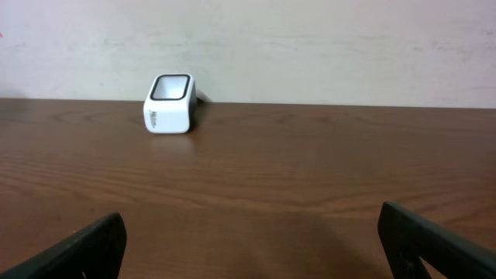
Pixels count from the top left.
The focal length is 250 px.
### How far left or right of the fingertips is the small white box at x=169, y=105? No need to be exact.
left: 14 centimeters

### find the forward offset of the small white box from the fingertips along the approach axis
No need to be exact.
about 38 centimeters

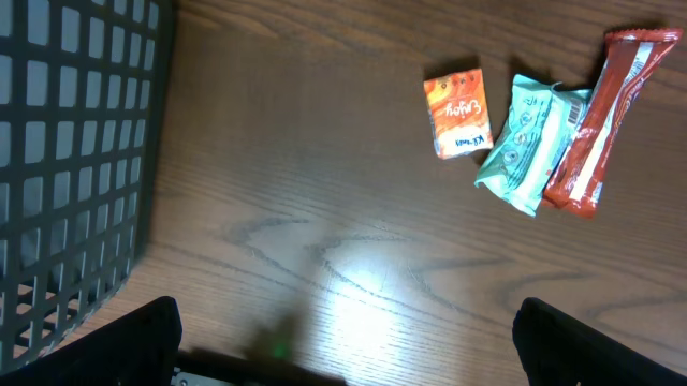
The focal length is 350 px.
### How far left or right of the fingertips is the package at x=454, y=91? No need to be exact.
right: 10 centimeters

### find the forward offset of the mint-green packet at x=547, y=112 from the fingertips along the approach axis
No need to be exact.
about 23 centimeters

